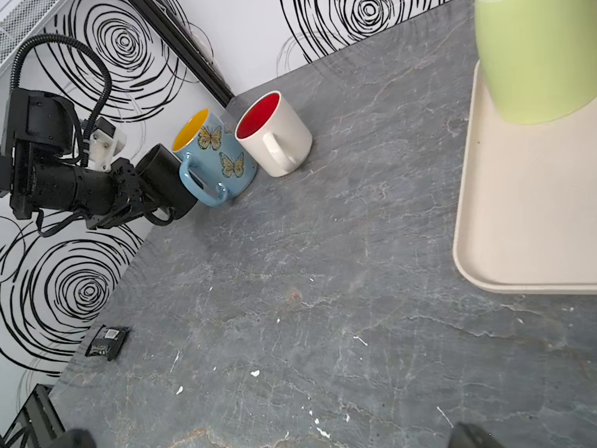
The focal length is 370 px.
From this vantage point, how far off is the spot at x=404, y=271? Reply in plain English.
From the viewpoint of this photo, the spot at x=404, y=271 is 12.8 inches away.
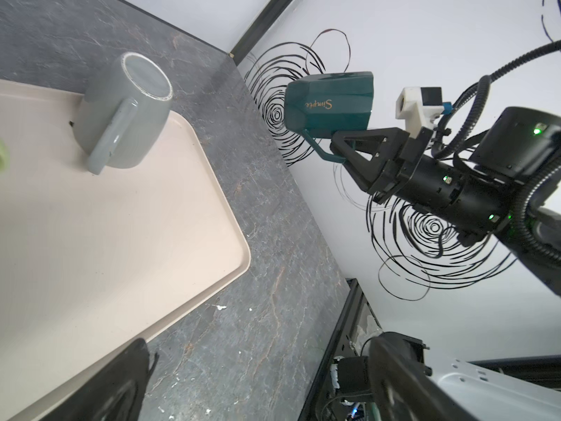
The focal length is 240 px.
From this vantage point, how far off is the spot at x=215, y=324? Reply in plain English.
From the viewpoint of this photo, the spot at x=215, y=324 is 11.5 inches away.
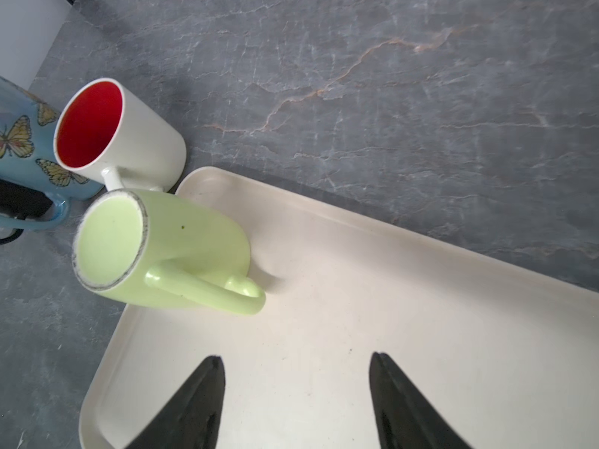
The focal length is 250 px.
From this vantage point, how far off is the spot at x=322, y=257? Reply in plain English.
From the viewpoint of this photo, the spot at x=322, y=257 is 8.4 inches away.
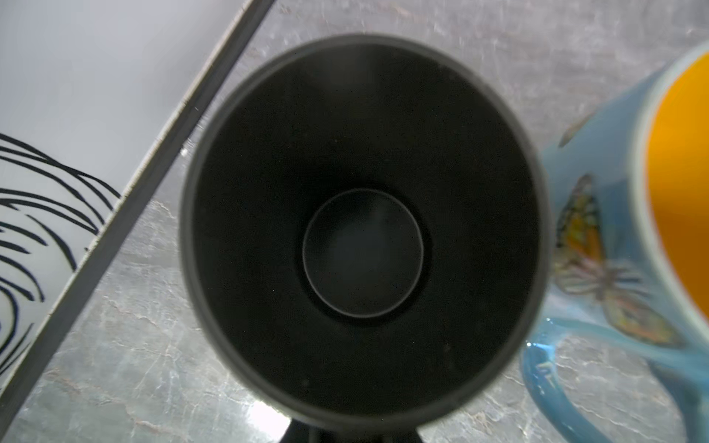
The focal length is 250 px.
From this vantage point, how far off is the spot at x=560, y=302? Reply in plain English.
From the viewpoint of this photo, the spot at x=560, y=302 is 3.5 inches away.
